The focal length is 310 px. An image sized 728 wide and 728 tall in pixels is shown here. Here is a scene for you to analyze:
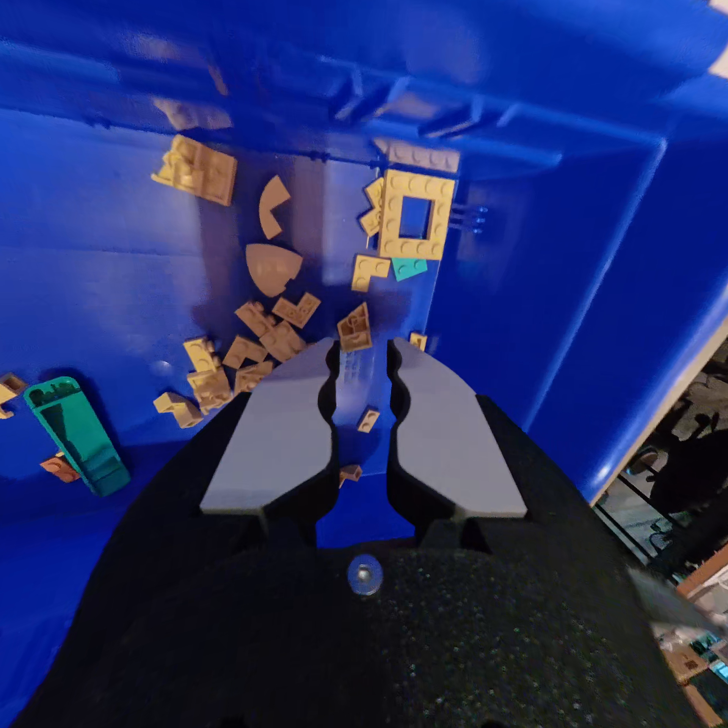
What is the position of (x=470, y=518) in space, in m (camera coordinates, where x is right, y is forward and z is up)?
(0.022, 0.062, -0.032)

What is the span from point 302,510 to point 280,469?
0.034 feet

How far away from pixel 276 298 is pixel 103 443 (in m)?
0.109

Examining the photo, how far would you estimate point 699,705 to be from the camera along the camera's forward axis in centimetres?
143.1

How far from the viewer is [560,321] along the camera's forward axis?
95 millimetres

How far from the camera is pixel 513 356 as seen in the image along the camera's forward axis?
4.43 inches

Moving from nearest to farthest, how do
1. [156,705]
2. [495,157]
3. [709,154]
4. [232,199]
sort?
[156,705] → [709,154] → [495,157] → [232,199]

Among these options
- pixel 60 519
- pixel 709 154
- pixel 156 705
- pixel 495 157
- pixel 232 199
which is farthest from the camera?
pixel 60 519

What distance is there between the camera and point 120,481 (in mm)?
162

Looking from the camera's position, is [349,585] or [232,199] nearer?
[349,585]

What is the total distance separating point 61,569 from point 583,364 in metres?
0.243

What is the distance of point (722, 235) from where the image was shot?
2.43 inches

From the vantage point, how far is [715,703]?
1495 millimetres

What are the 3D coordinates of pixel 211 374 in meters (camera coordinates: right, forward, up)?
(-0.073, 0.146, -0.005)

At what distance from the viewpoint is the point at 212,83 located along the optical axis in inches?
2.51

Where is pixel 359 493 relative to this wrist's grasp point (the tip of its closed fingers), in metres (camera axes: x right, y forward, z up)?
(-0.003, 0.061, -0.097)

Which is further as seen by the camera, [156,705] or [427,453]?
[427,453]

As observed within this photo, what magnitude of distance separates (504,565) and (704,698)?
2.640 m

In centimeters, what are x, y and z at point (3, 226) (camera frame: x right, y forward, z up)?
(-12.2, 10.3, 4.6)

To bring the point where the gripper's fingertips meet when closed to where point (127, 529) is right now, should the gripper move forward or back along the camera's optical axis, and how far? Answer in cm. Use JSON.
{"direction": "back", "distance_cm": 8.5}

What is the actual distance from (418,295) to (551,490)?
11.0 centimetres

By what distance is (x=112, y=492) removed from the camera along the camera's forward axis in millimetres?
162

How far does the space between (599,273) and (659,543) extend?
4.433 m

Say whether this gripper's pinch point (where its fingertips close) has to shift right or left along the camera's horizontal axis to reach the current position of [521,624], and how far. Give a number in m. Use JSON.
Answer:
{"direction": "right", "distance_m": 0.023}

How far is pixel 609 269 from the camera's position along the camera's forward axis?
8.2 centimetres

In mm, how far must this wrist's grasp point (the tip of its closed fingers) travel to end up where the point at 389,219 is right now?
54
